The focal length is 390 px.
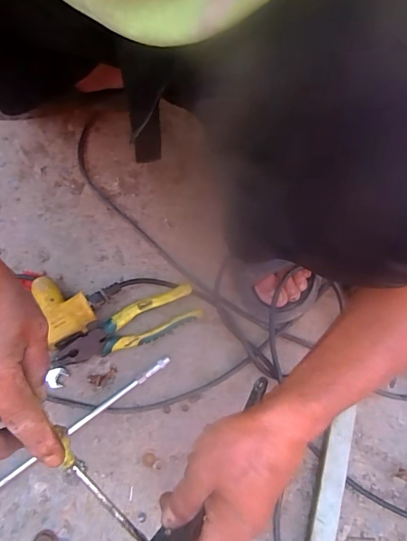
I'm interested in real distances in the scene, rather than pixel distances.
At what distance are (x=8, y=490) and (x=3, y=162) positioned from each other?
44.6cm

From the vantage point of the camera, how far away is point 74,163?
580 mm

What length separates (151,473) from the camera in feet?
1.420

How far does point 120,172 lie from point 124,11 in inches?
14.03

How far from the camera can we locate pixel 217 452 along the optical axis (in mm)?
274

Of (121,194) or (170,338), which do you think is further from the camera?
(121,194)

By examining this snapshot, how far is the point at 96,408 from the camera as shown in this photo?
45.2 cm

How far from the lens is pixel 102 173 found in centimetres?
57.8

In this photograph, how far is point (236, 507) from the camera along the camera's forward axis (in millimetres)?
256

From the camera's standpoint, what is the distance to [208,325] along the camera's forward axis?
0.511m

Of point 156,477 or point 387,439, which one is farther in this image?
point 387,439

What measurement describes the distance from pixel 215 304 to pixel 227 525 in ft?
0.964

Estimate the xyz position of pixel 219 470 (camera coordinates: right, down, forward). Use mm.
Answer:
(11, 142, 267)

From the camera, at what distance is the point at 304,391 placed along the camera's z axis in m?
0.283

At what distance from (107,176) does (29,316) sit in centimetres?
35.8

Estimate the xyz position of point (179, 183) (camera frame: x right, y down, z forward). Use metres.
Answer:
(-0.037, -0.129, 0.587)

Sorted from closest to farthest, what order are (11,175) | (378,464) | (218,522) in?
(218,522) < (378,464) < (11,175)

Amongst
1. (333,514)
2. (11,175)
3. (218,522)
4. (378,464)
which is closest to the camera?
(218,522)

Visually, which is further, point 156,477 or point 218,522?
point 156,477

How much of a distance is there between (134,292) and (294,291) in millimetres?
209

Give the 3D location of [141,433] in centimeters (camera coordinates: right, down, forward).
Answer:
(-7.6, 19.8, 45.4)

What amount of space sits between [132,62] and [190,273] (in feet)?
0.921

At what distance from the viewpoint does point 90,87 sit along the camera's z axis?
0.562 metres
